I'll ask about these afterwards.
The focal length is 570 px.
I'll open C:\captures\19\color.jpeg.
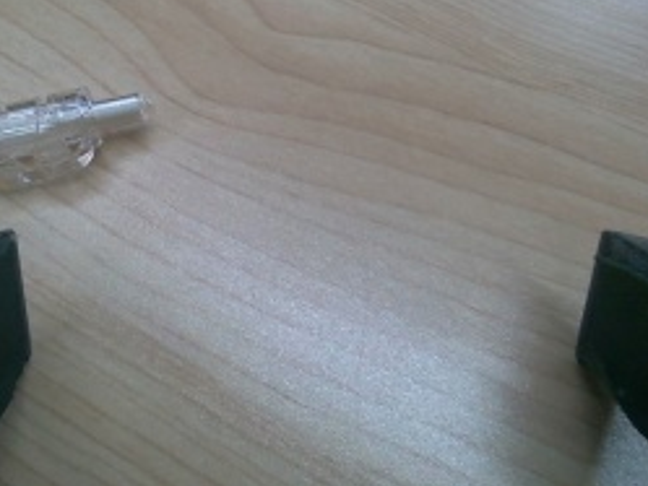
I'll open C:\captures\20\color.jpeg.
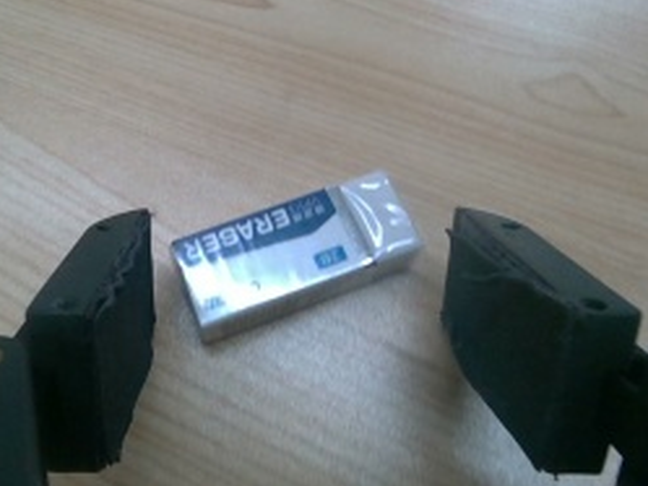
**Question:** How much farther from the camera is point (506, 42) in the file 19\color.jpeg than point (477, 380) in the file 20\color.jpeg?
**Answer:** 4.3 cm.

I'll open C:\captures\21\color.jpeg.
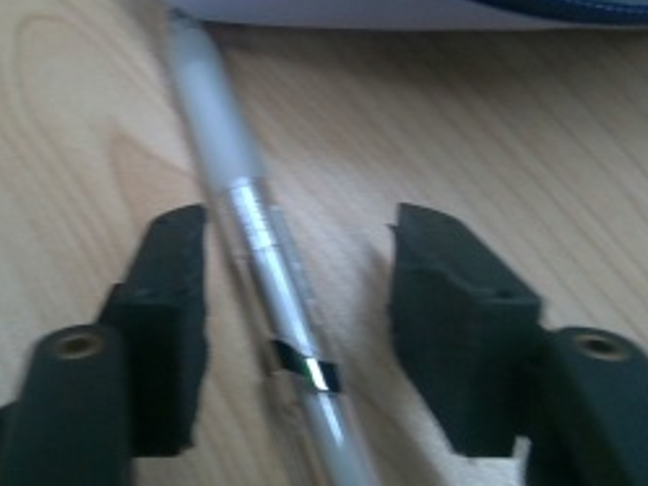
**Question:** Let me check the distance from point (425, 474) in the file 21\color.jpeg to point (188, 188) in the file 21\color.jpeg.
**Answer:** 7.0 cm.

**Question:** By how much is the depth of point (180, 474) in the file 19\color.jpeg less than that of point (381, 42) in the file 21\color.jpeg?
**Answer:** 4.7 cm.

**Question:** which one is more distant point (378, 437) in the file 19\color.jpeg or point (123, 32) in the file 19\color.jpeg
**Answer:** Point (123, 32) in the file 19\color.jpeg.

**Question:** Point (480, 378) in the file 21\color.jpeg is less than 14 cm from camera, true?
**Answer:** Yes.

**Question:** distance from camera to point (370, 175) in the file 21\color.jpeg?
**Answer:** 12.3 cm.

